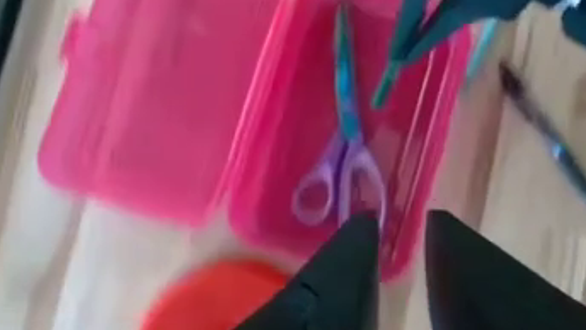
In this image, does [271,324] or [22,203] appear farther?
[22,203]

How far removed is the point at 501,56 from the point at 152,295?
34.7 centimetres

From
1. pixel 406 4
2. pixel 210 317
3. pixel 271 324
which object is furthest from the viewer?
pixel 210 317

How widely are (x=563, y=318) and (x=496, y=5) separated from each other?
9.05 inches

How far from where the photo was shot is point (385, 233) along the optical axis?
44.3 cm

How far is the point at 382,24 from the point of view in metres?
0.457

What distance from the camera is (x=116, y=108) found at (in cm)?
47.5

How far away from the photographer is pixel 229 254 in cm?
45.6

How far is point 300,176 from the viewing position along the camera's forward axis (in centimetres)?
45.3

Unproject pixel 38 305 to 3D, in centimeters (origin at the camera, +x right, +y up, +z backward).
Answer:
(-20.1, -11.2, -46.9)

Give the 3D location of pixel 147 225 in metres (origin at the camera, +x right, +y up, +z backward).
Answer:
(-0.116, -0.049, -0.466)

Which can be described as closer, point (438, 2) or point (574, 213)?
point (438, 2)

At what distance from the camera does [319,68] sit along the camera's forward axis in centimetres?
46.1

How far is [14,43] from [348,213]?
316mm

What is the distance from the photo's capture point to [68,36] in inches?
18.90

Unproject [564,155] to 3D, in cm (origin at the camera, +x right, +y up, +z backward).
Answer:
(22.3, 0.7, -43.0)

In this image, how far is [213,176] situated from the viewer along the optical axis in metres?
0.456

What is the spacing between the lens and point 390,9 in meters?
0.452

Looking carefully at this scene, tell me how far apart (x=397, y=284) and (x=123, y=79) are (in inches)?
11.14

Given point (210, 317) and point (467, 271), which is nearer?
point (467, 271)

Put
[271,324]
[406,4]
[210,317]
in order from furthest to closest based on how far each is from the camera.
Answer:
1. [210,317]
2. [406,4]
3. [271,324]

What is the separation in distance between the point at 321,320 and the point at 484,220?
40.4cm
